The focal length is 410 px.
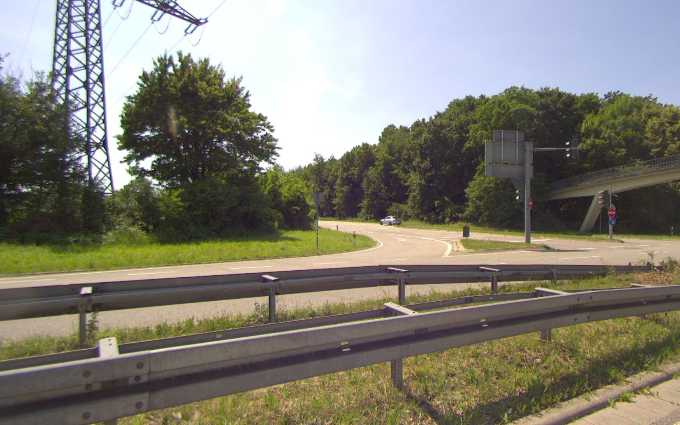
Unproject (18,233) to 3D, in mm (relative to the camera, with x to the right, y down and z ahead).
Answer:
(-13395, 847, 17362)

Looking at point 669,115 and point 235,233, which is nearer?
point 235,233

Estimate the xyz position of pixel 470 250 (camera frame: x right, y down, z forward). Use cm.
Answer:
(608, 169, 1866)

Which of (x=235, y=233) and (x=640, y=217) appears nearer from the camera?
(x=235, y=233)

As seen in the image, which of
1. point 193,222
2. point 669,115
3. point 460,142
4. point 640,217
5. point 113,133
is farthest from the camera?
point 460,142

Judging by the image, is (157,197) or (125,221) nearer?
(125,221)

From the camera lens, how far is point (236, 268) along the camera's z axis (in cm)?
1215

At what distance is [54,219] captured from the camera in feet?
65.0

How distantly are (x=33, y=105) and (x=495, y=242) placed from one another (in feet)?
77.2

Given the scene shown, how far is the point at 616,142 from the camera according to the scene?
5193 cm

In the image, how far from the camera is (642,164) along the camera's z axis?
4648 centimetres

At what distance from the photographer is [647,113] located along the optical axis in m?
53.0

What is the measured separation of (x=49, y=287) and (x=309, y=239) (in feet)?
51.9

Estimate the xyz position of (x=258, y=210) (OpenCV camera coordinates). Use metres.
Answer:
(-5.12, -0.10, 25.76)

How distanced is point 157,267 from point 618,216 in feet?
166

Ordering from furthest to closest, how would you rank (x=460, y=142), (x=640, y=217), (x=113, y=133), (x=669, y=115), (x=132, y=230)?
(x=460, y=142) → (x=669, y=115) → (x=640, y=217) → (x=113, y=133) → (x=132, y=230)

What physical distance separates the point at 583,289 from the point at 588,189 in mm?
45812

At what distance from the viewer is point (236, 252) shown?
55.0 ft

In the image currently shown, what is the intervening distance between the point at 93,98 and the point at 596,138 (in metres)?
52.9

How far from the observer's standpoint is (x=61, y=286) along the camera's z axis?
9159 mm

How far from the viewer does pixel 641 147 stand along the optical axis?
5094 cm

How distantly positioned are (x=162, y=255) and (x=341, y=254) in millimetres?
7044

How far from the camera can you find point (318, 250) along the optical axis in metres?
19.8
